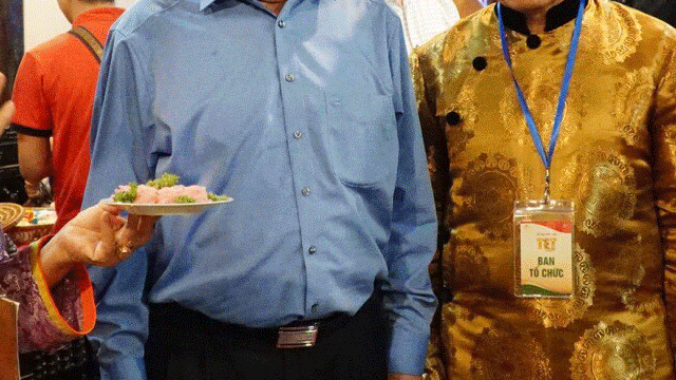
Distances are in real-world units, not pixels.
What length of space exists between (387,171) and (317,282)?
1.03 ft

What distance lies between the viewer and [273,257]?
2264 millimetres

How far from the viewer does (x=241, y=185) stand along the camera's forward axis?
2292 millimetres

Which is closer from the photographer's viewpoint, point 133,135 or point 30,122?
point 133,135

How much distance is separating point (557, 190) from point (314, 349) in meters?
0.66

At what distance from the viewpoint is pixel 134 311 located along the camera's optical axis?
228 cm

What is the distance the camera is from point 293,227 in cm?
228

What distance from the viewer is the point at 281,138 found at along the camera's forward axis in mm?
2308

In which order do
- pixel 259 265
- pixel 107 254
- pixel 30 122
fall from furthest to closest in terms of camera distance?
pixel 30 122 → pixel 259 265 → pixel 107 254

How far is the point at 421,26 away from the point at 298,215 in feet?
7.51

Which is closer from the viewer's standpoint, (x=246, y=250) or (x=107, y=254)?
(x=107, y=254)

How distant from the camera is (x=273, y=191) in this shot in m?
2.29

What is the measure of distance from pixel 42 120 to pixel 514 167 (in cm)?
207

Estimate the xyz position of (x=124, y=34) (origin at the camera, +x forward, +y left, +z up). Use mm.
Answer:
(2321, 456, 335)

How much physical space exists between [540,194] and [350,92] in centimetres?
50

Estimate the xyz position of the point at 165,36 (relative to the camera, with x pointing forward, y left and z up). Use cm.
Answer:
(232, 37, 33)

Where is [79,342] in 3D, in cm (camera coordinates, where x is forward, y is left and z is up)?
(456, 105, -62)

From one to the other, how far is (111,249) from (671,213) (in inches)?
51.3

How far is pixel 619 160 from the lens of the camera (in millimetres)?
2454

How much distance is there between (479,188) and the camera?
2551mm

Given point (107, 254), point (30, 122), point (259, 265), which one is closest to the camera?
point (107, 254)

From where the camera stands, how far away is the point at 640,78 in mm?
2469

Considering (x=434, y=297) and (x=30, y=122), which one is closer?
(x=434, y=297)
